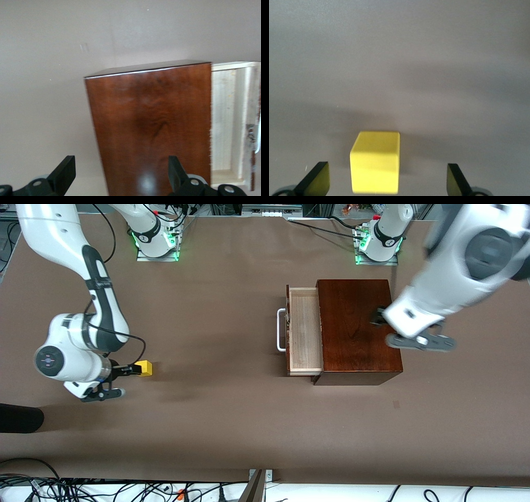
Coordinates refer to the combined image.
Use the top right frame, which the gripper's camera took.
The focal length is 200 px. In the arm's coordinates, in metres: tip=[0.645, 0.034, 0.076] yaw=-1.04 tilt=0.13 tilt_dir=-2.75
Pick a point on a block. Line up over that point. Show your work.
Block: pixel (375, 163)
Spot straight below the gripper: (394, 126)
Gap right in the image ≈ -0.018 m
Gap up in the image ≈ -0.019 m
Image right, in the arm's axes = (cos(yaw), sin(yaw)) = (cos(-1.04), sin(-1.04)) = (0.506, -0.862)
Image up, in the arm's axes = (-sin(yaw), cos(yaw)) = (0.862, 0.506)
Move = gap right × image right + gap up × image up = -0.018 × (0.506, -0.862) + (-0.019) × (0.862, 0.506) = (-0.025, 0.006) m
New position = tip + move = (0.645, 0.034) + (-0.025, 0.006) = (0.620, 0.040) m
Distance to move = √((-0.025)² + 0.006²) = 0.026 m
Lined up before moving (within 0.02 m)? 0.026 ≥ 0.02, so no
